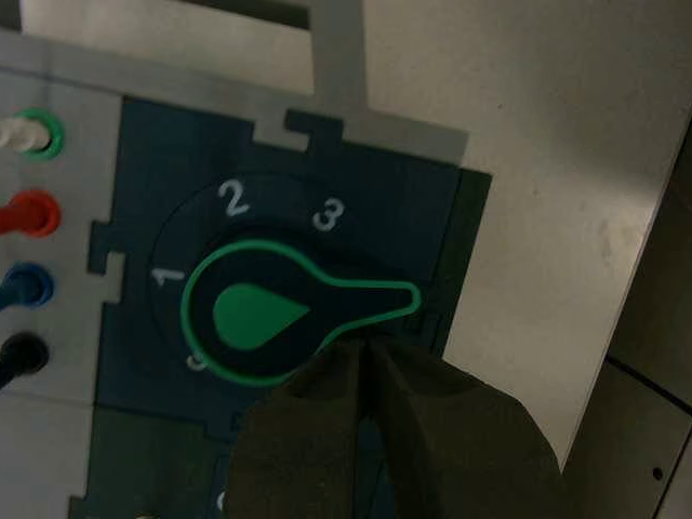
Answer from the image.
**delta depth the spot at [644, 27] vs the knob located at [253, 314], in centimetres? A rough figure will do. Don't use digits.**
nine centimetres

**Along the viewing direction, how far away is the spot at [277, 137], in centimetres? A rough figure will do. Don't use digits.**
thirteen centimetres

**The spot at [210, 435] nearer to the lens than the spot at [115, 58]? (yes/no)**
no

